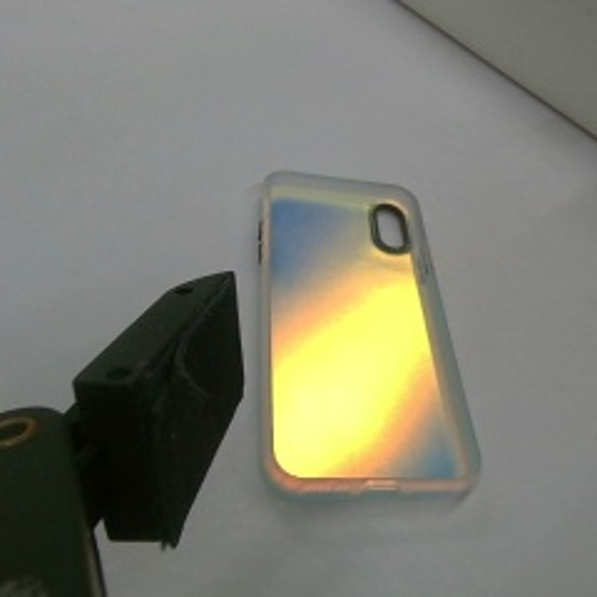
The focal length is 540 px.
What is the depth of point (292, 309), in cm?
20.9
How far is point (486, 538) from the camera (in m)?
0.173
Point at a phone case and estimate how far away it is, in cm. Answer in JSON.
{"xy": [366, 419], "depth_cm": 18.8}
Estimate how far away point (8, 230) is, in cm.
19.4
